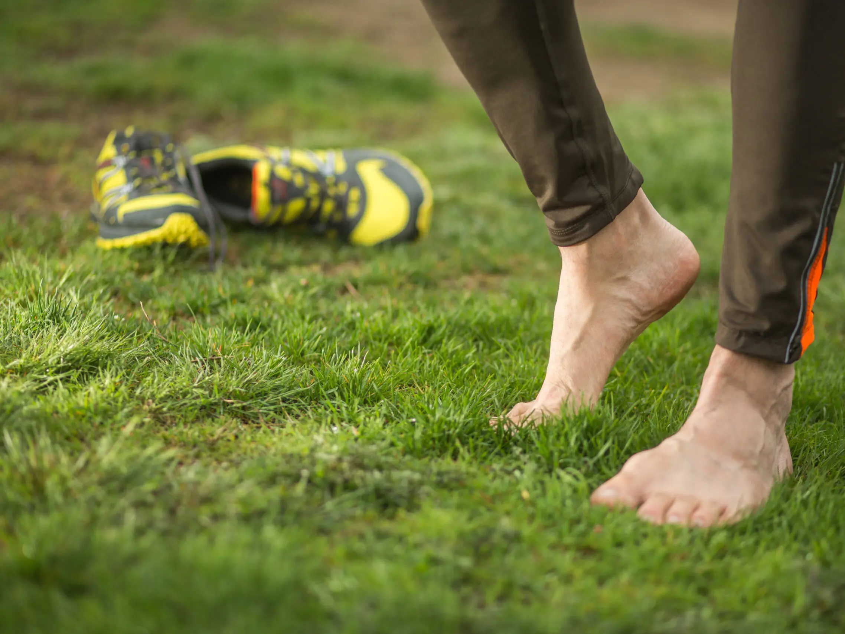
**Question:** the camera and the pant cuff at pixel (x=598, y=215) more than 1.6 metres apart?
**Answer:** No.

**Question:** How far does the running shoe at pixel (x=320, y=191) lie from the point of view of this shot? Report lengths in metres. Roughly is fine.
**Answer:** Around 1.13 metres.

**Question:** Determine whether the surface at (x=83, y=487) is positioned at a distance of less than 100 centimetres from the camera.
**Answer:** Yes.

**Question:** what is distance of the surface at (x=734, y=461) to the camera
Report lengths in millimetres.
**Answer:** Around 677 millimetres.

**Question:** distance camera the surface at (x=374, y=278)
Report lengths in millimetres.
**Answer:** Around 1028 millimetres.

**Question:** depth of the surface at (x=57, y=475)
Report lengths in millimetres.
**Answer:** Around 601 millimetres.

